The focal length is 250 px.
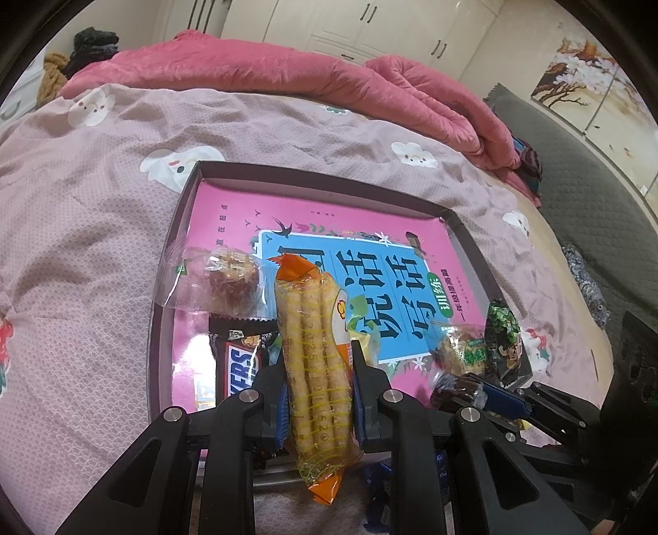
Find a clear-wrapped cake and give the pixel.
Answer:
(222, 280)

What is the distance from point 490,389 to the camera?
128 millimetres

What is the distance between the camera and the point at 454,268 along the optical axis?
10.48 inches

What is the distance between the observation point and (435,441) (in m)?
0.064

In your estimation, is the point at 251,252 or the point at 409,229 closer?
the point at 251,252

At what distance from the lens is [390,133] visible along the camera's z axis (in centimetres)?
39.7

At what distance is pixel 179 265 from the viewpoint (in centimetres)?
12.6

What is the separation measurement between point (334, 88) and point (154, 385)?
0.684 meters

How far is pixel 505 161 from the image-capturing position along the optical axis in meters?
0.827

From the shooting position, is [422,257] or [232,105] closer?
[422,257]

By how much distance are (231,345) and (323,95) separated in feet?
2.120

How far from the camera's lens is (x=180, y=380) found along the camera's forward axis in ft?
0.387

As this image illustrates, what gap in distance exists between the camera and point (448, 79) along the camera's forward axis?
0.629 metres

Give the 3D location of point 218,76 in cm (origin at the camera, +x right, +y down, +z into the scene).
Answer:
(-22.1, -42.9, 36.5)

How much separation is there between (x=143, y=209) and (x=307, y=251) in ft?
0.458

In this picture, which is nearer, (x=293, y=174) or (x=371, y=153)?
(x=293, y=174)

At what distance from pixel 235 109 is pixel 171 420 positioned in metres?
0.375

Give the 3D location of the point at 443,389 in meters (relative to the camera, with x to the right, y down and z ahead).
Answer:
(0.074, 0.066, 0.135)

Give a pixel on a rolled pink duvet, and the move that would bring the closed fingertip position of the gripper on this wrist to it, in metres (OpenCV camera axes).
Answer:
(288, 74), offset (-0.081, -0.510, 0.305)

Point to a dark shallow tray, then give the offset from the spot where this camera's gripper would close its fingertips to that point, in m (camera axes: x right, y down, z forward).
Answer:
(193,194), offset (-0.106, -0.107, 0.049)
